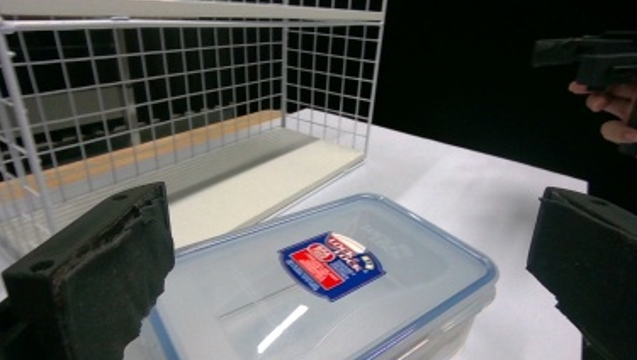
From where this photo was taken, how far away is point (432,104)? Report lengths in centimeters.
76.5
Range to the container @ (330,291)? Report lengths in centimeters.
19.6
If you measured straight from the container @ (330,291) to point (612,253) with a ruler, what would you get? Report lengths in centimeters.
14.5
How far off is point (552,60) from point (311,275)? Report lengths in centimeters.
34.3
